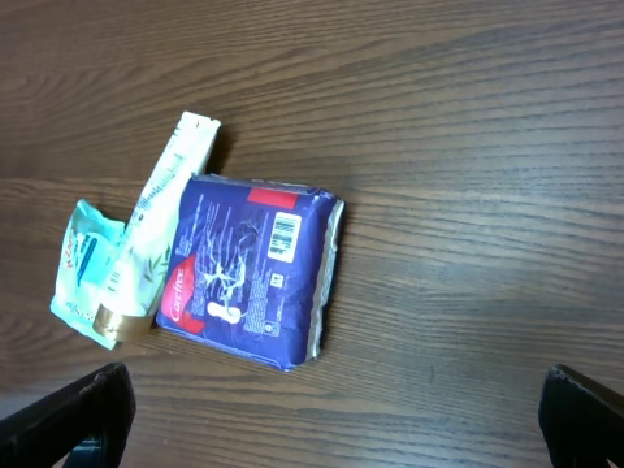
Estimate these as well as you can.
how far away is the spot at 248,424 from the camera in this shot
Approximately 0.366m.
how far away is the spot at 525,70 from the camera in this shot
Approximately 0.287m.
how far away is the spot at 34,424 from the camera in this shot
Approximately 0.068m.
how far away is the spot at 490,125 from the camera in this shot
Approximately 0.295m.
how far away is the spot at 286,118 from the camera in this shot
Approximately 0.366m.
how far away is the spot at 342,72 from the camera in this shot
Approximately 0.346m.
